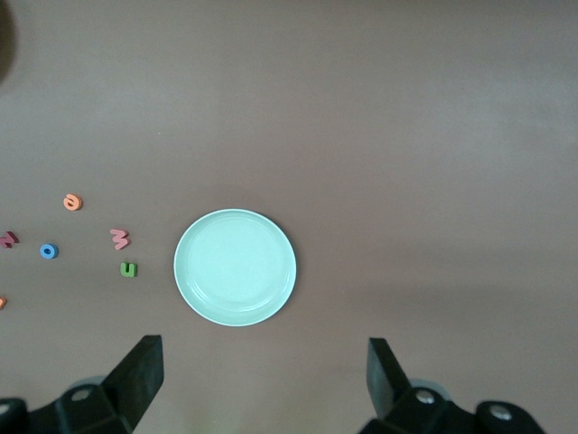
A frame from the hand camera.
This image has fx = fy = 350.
depth at the green plate ... 587 mm
the green plate breadth ... 200 mm
